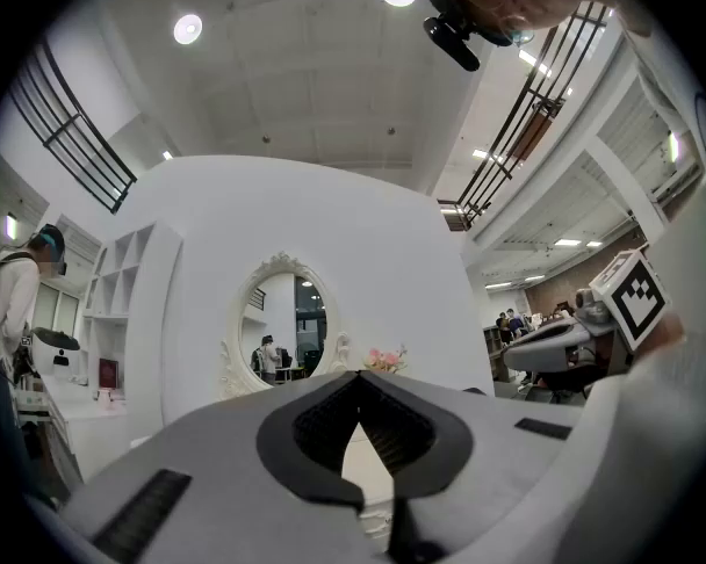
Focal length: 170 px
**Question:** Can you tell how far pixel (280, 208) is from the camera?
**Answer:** 104.8 cm.

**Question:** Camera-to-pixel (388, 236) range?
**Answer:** 99.2 cm.

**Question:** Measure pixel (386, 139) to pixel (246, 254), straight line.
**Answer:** 461.8 cm.

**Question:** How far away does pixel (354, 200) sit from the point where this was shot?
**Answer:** 109.6 cm.

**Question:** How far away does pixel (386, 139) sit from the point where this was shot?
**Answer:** 364.9 cm.

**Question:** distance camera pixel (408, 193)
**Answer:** 115.5 cm.

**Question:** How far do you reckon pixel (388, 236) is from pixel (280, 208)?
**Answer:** 71.5 cm.

